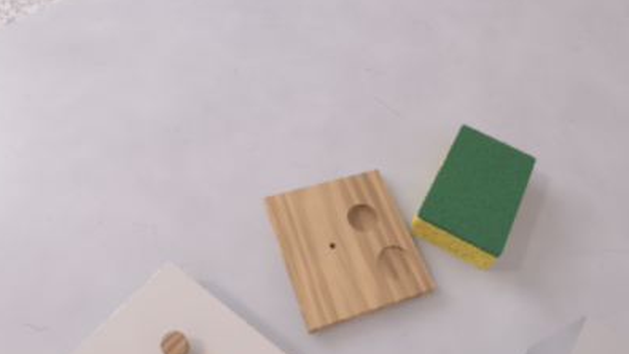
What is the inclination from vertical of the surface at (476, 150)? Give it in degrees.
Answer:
90
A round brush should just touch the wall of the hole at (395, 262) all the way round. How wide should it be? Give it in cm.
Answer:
2.9
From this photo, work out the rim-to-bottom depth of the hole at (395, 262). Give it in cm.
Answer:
0.4
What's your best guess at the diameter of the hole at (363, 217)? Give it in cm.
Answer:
2.6
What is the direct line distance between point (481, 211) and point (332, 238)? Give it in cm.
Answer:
12.1
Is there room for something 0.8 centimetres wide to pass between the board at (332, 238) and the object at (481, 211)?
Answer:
no
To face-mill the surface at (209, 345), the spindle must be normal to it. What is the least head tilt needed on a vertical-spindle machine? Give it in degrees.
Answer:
0
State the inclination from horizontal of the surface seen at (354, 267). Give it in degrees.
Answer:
0
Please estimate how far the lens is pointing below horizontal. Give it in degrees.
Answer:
56
